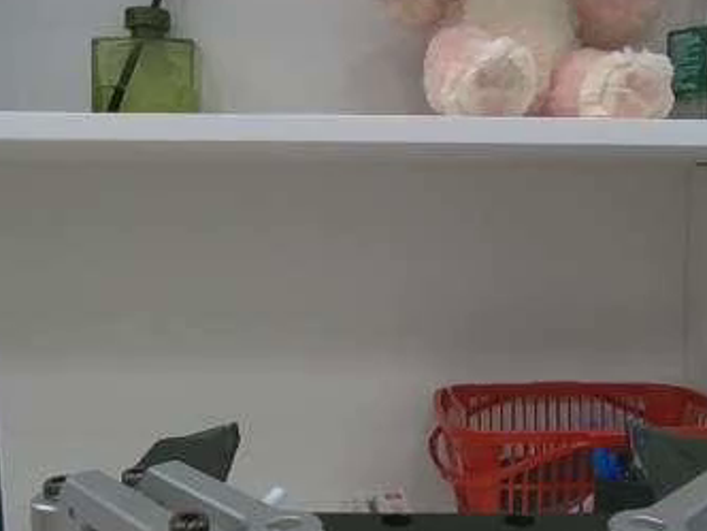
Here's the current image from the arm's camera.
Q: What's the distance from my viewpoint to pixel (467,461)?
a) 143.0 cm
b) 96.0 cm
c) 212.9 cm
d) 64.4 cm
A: d
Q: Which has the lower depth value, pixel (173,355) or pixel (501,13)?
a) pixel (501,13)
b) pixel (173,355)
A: a
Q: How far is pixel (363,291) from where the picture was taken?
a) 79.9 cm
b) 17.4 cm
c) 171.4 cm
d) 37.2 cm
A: a
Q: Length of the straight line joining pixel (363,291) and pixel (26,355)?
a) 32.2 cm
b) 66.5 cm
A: a
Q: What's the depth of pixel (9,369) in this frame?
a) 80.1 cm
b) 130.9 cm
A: a
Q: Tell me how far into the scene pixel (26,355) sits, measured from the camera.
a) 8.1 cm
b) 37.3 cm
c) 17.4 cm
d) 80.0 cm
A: d
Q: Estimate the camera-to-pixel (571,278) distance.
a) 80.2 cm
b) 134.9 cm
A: a
